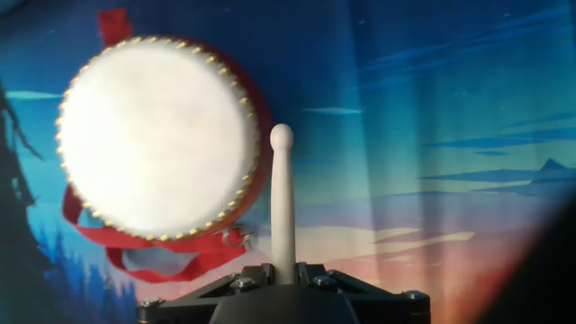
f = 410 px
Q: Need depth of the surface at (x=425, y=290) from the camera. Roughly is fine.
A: Around 435mm.
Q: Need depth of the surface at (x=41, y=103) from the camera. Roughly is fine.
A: Around 448mm.
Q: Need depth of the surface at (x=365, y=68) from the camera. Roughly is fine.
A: Around 426mm.
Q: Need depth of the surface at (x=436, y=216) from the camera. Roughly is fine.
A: Around 431mm.
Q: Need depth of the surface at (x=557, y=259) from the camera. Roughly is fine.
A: Around 428mm.
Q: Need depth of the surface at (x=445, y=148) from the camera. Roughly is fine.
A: Around 427mm.
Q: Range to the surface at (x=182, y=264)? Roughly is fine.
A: Depth: 446mm.
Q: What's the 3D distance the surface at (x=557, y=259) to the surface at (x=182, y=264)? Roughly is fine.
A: Looks like 399mm.
